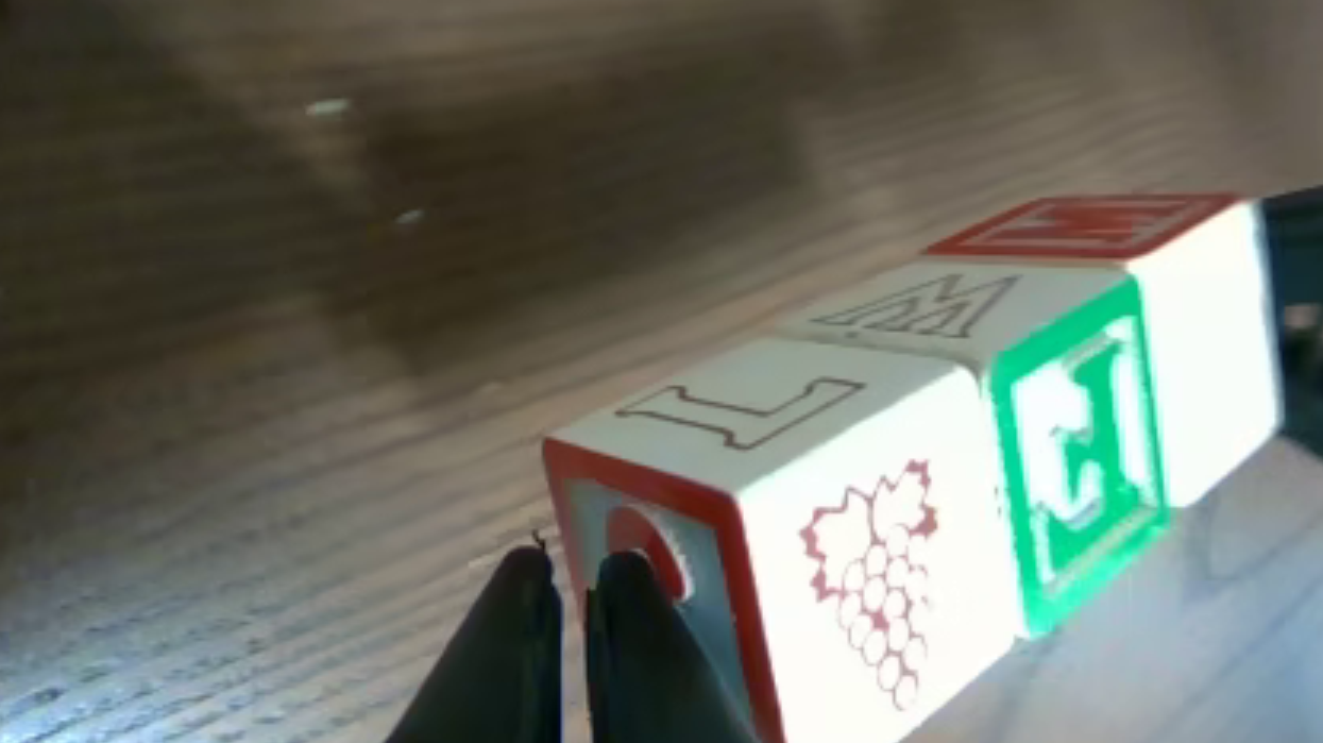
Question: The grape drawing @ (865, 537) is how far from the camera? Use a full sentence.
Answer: The range from the camera to the grape drawing @ (865, 537) is 8.8 centimeters.

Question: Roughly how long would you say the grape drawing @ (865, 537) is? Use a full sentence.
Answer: Measured along its longest side, the grape drawing @ (865, 537) is about 1.9 centimeters.

